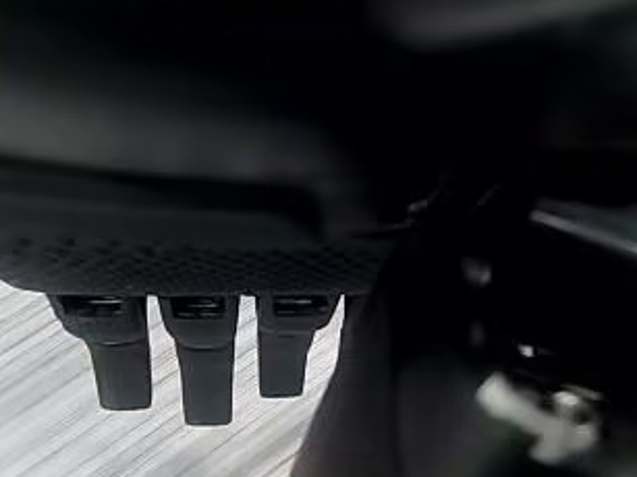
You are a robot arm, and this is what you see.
Give me the depth of the point at (393,384). Answer in mm. Tell me briefly.
Answer: Looks like 65 millimetres.
Judge whether the point at (521,376) lies more than 30 millimetres away from the camera.
Answer: Yes.
Of the point at (266,258) and the point at (484,19), which is a longer way from the camera? Answer in a sentence.
Answer: The point at (266,258) is deeper.
Can you estimate how far the point at (241,148) is from the point at (393,384) (mm)? Tell me briefly.
Answer: Approximately 28 millimetres.
